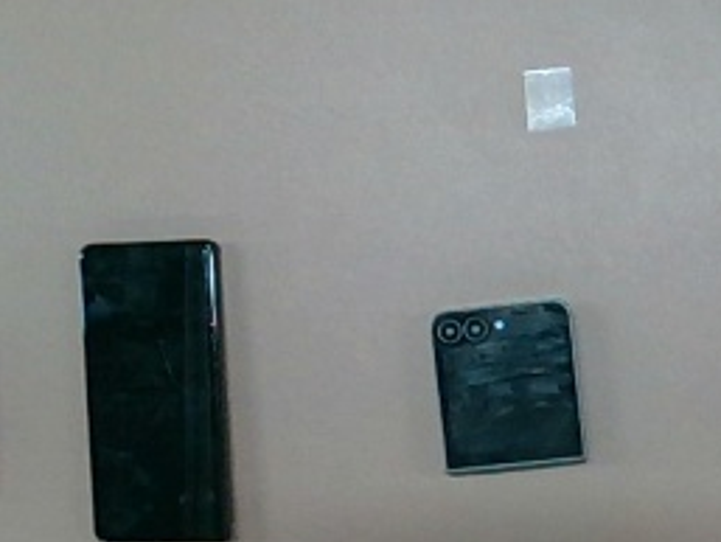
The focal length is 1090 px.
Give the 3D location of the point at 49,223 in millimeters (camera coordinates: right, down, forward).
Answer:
(-158, -22, 604)

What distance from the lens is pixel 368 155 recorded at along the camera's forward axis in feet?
1.862

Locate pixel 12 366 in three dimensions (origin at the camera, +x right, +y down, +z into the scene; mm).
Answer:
(-181, 52, 608)

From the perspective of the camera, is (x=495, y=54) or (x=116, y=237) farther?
(x=116, y=237)

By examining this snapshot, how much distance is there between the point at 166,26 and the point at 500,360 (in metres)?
0.238

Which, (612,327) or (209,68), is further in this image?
(209,68)

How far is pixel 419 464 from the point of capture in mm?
561

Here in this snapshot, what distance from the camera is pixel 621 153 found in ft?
1.773

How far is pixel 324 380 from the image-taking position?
22.53 inches

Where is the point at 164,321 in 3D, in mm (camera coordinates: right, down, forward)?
(-98, 27, 581)

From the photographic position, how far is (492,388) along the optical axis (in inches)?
21.60

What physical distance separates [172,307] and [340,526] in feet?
0.465

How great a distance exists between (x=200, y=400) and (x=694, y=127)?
11.24 inches

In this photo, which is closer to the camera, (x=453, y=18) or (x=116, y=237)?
(x=453, y=18)

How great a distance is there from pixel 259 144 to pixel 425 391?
0.151 m

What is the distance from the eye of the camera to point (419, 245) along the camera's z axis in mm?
562

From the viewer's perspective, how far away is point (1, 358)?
2.000 feet

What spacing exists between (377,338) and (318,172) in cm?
8.9

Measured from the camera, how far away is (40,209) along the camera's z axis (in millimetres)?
605

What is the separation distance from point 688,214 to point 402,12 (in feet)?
0.572

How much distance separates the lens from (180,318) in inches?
22.80
